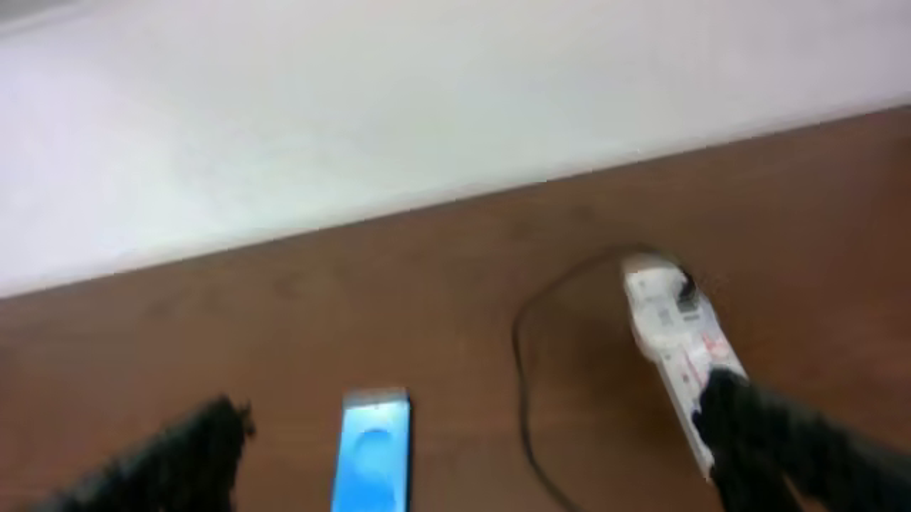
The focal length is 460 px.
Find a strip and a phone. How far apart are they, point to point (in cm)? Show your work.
Strip: pixel (669, 342), depth ≈ 40.3 cm
Phone: pixel (373, 451), depth ≈ 43.9 cm
Difference across the image ≈ 28.8 cm
Depth difference = 43.9 − 40.3 = 3.6 cm
Distance = √(difference across the image² + depth difference²) = √(28.8² + 3.6²) = 29.0 cm
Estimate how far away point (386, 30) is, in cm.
49.5
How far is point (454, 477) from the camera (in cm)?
41.5
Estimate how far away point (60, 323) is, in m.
0.685
